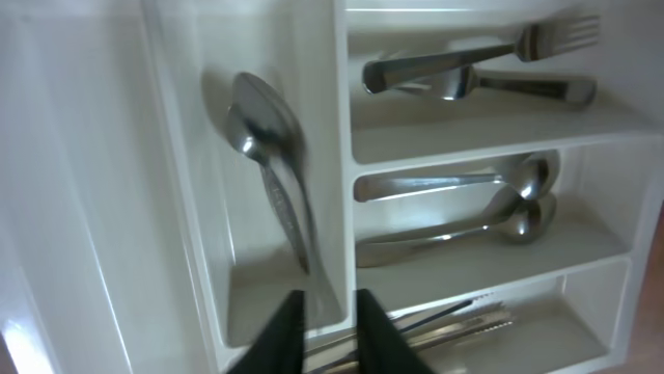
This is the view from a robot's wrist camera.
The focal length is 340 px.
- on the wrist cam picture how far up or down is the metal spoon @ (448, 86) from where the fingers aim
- 3.4 centimetres up.
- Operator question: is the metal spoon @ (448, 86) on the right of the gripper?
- Yes.
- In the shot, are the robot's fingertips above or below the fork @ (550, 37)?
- Below.
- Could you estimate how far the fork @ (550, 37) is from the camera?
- ~24.3 centimetres.
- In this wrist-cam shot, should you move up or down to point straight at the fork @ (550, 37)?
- Up.
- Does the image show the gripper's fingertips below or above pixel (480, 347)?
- Above.
